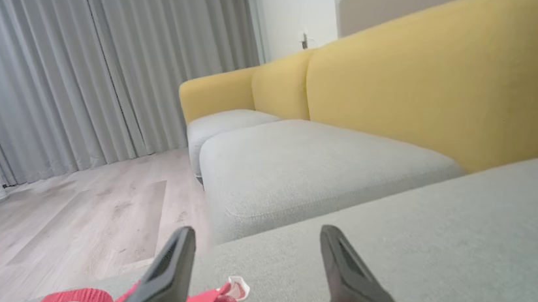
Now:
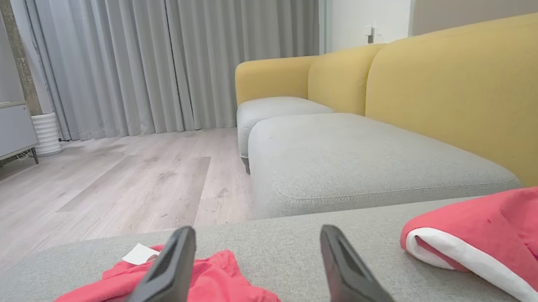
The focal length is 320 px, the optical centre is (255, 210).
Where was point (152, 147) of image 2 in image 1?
[104, 179]
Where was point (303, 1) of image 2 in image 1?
[236, 15]
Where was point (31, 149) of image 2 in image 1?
out of view
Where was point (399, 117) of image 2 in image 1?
[341, 117]
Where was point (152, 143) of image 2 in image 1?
[104, 175]
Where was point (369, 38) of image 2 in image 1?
[304, 44]
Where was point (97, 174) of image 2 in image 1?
[48, 217]
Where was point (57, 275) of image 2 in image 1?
out of view
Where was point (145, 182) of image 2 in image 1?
[100, 218]
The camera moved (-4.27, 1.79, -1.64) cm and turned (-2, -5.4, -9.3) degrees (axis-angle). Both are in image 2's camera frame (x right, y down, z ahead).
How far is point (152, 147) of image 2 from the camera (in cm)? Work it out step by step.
Match in image 1: (104, 179)
Lens distortion: small
Corrected for the turn = (104, 179) rotated by (2, 5.4, 9.3) degrees = (146, 148)
Parallax in x = 146 - 152 = -6 px, too small to triangulate
Depth ≈ 284.0 cm
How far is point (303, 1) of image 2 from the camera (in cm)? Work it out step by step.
Match in image 1: (236, 15)
Lens distortion: small
Corrected for the turn = (236, 15) rotated by (2, 5.4, 9.3) degrees = (299, 1)
Parallax in x = 299 - 303 = -4 px, too small to triangulate
Depth ≈ 315.3 cm
